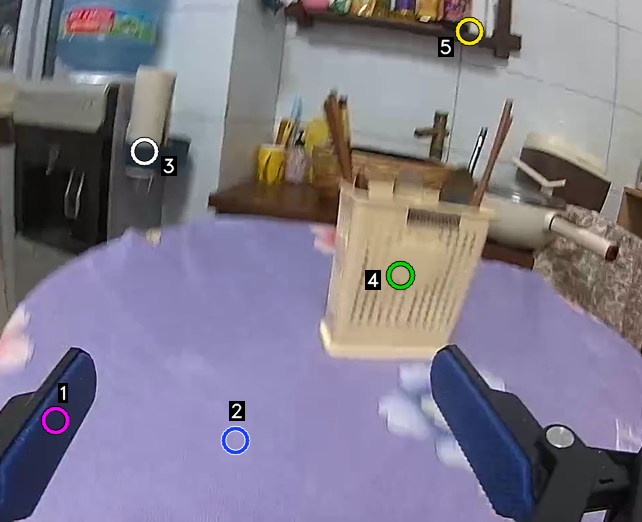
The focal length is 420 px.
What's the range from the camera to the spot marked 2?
~25.9 centimeters

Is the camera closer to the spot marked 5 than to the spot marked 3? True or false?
false

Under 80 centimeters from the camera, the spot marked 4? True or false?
true

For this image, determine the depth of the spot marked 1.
~7.8 centimeters

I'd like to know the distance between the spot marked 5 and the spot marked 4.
~105.7 centimeters

